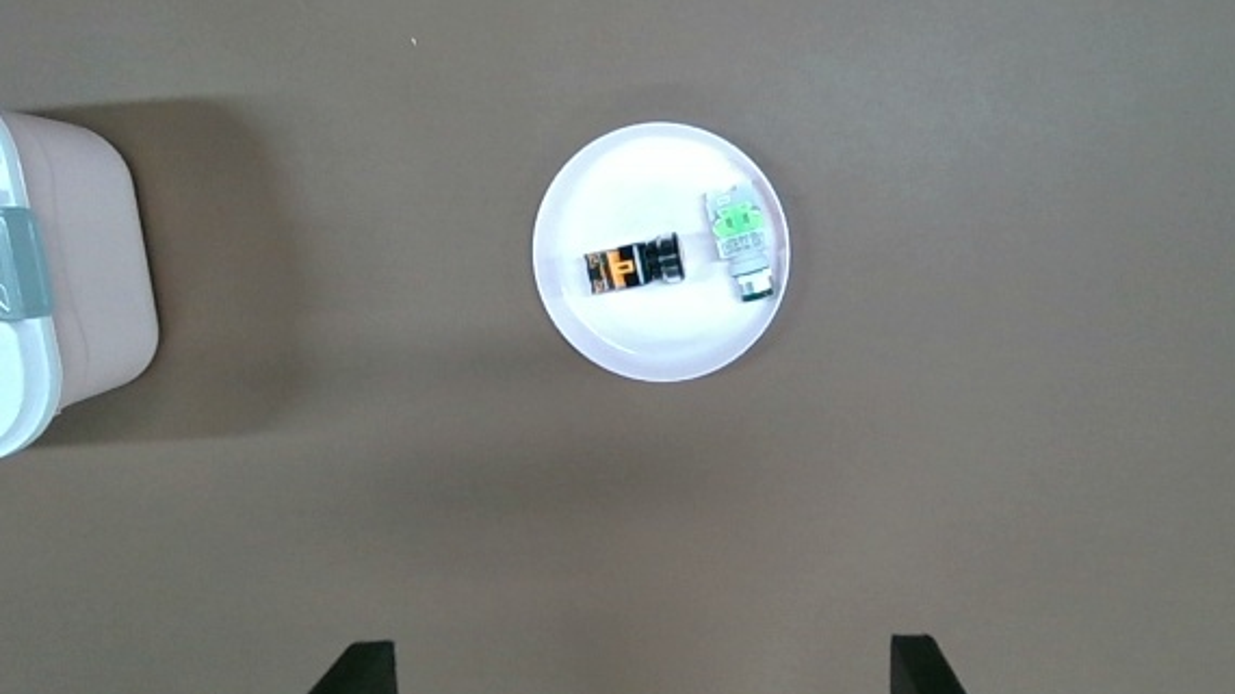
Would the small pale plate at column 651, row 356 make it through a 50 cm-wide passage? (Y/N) Y
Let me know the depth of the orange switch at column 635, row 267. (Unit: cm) 58.4 cm
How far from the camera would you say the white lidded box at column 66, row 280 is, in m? 0.532 m
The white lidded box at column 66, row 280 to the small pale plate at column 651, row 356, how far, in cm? 38.5 cm
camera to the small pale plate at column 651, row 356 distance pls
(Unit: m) 0.624 m
